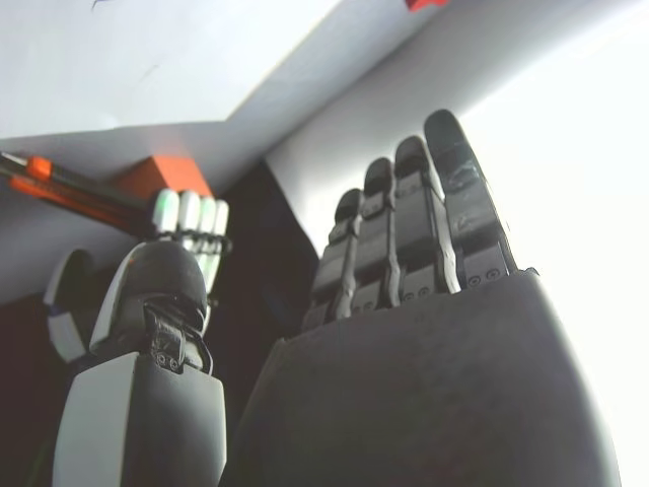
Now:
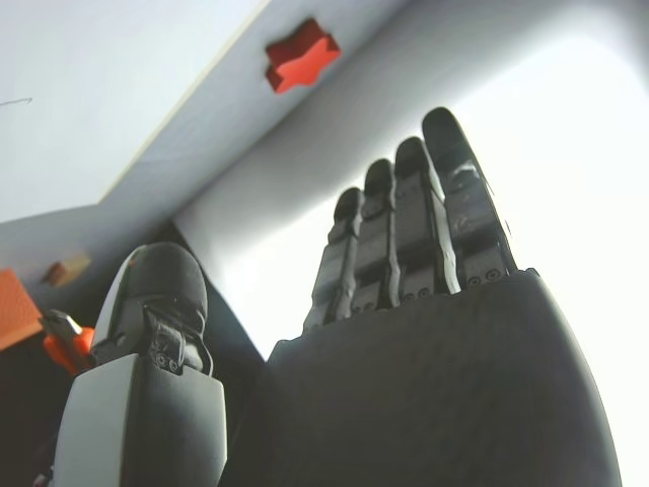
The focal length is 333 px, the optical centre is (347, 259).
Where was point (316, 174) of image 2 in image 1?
[419, 110]
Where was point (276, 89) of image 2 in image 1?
[410, 6]
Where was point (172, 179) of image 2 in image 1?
[282, 107]
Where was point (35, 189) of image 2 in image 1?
[187, 93]
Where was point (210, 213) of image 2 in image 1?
[303, 150]
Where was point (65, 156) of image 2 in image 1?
[220, 60]
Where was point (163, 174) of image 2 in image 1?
[278, 99]
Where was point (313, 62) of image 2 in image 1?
out of view
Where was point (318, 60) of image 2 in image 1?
out of view
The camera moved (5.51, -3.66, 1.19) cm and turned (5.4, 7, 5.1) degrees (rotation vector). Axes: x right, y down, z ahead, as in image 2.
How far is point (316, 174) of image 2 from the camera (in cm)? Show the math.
Match in image 1: (419, 110)
Lens distortion: small
Without the rotation = (419, 110) rotated by (-5.4, -7, -5.1) degrees = (364, 145)
Disparity in x = 364 − 316 = 48 px
Pixels from centre = 364 − 347 = 17 px
Depth = (focal length × move right − pixels from centre × move ahead) / disparity = (333 × 5.51 − 17 × 1.19) / 48 = (1834.83 − 20.23) / 48 = 1814.6 / 48 = 37.8 cm
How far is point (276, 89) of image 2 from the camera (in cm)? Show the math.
Match in image 1: (410, 6)
Lens distortion: small
Without the rotation = (410, 6) rotated by (-5.4, -7, -5.1) degrees = (346, 52)
Disparity in x = 346 − 276 = 70 px
Pixels from centre = 346 − 347 = -1 px
Depth = (focal length × move right − pixels from centre × move ahead) / disparity = (333 × 5.51 − (-1) × 1.19) / 70 = (1834.83 − (-1.19)) / 70 = 1836.02 / 70 = 26.2 cm
